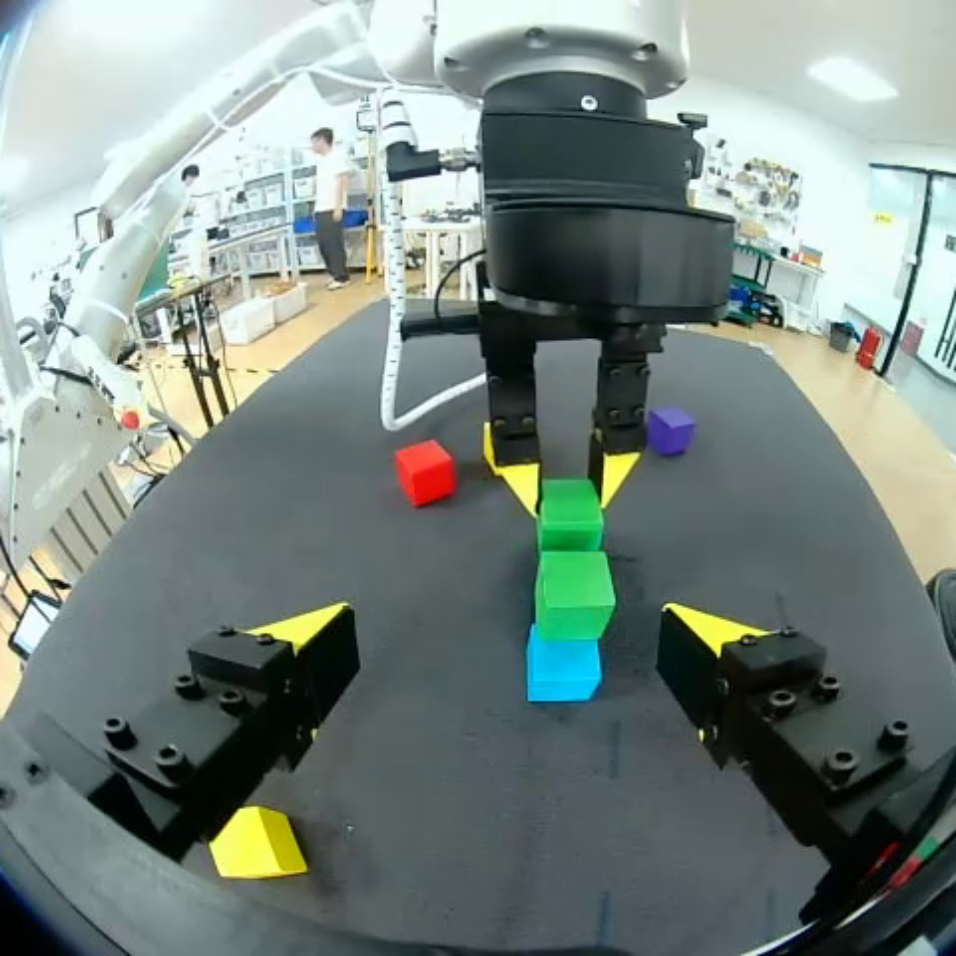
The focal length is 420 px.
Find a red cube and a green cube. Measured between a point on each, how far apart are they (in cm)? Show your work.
Red cube: pixel (427, 473), depth ≈ 27.3 cm
Green cube: pixel (574, 578), depth ≈ 17.4 cm
Offset in the image plane ≈ 9.5 cm
Depth offset = 27.3 - 17.4 = 9.9 cm
Total distance = sqrt(offset in the image plane^2 + depth offset^2) = sqrt(9.5^2 + 9.9^2) = 13.7 cm
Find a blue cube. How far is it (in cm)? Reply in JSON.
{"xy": [564, 668], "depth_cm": 16.9}
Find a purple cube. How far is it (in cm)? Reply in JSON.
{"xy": [672, 427], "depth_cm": 33.4}
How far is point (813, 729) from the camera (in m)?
0.05
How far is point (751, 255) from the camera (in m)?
3.45
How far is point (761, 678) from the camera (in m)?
0.06
